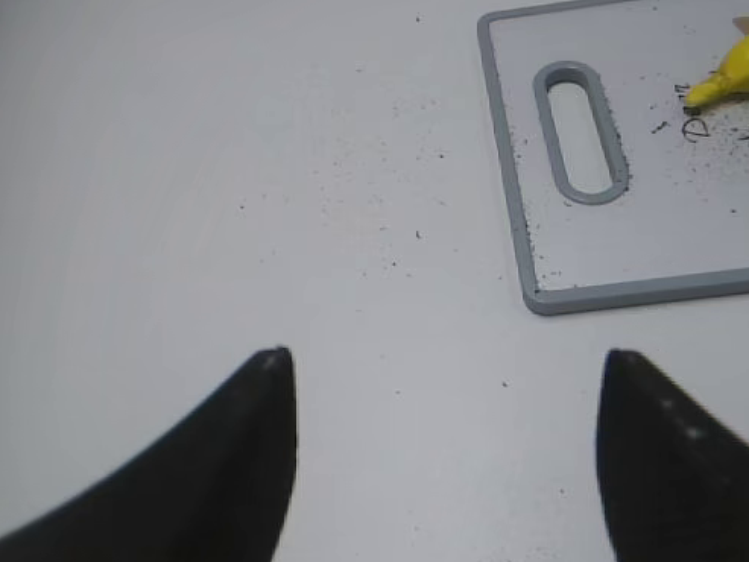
Is the gripper currently to the right of the board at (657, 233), so that it must move left? Reply YES or NO.
Answer:
NO.
Would the gripper still be short of the board after advancing 40cm in the direction it points? Reply YES or NO.
Answer:
NO.
